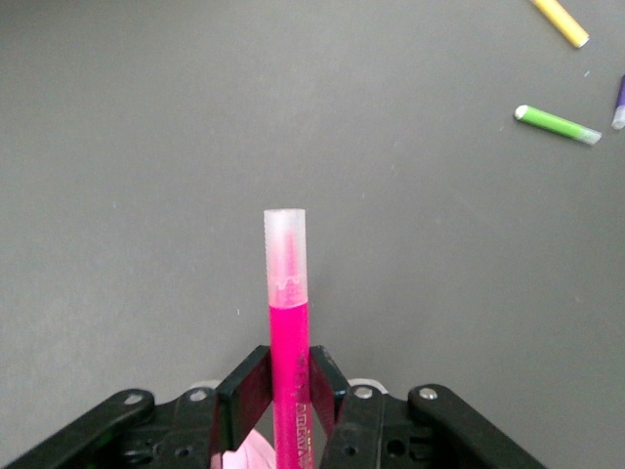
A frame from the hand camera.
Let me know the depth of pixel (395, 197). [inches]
14.7 in or so.
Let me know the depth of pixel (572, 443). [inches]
13.9 in or so.
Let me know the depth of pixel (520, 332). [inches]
14.7 in or so.
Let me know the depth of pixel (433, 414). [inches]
3.7 in or so.
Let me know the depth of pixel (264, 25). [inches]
15.3 in or so.
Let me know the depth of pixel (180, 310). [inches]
11.0 in or so.
